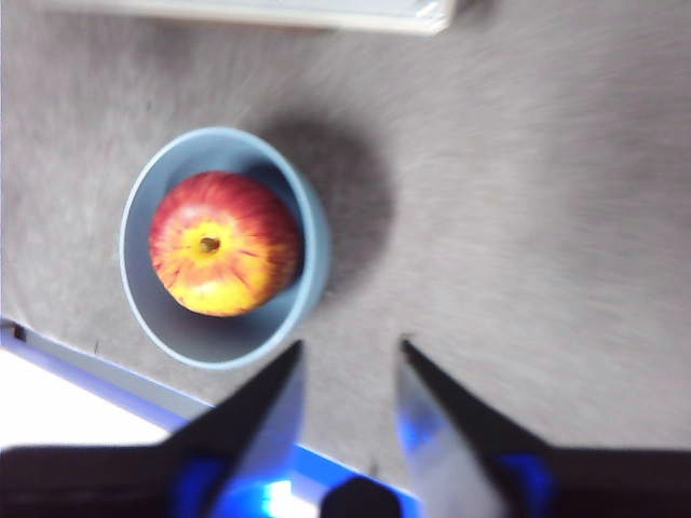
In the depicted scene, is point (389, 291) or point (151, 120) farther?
point (151, 120)

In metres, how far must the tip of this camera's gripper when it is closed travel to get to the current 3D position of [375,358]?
0.140

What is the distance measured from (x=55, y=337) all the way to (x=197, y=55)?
239 mm

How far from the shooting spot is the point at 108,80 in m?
0.349

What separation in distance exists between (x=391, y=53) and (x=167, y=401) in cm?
26.5

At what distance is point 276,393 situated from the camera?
0.318 ft

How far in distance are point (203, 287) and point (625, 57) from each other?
0.730ft

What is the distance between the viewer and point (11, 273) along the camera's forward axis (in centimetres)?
39.7

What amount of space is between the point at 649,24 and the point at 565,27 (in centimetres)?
3.5

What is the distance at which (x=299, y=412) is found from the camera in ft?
0.374

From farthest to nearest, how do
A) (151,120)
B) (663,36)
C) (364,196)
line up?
(151,120)
(364,196)
(663,36)

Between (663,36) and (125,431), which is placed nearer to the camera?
(663,36)

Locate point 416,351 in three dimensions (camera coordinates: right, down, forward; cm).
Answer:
(1.6, 2.3, 12.2)

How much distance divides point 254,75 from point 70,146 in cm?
16.7

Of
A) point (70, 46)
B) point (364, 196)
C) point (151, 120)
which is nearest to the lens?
point (364, 196)

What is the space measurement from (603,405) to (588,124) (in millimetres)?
129

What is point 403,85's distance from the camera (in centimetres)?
26.2

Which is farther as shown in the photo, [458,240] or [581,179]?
[458,240]

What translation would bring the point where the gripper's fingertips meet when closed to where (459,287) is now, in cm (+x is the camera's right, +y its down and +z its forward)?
(5.4, -1.0, 11.7)

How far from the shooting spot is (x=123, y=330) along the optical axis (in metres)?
0.348

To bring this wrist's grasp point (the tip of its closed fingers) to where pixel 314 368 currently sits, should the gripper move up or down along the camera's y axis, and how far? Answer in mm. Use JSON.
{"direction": "down", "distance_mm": 39}

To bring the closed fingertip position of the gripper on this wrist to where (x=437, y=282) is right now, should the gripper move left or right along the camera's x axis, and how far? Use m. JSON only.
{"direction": "right", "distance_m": 0.044}

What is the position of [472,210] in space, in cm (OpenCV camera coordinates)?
(6.0, -2.4, 24.7)

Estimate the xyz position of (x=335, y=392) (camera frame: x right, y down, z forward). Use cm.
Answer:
(-1.1, 7.8, 28.0)

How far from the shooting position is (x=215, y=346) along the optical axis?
0.261 meters

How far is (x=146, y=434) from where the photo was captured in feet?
1.112

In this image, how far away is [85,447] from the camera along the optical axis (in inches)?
2.27
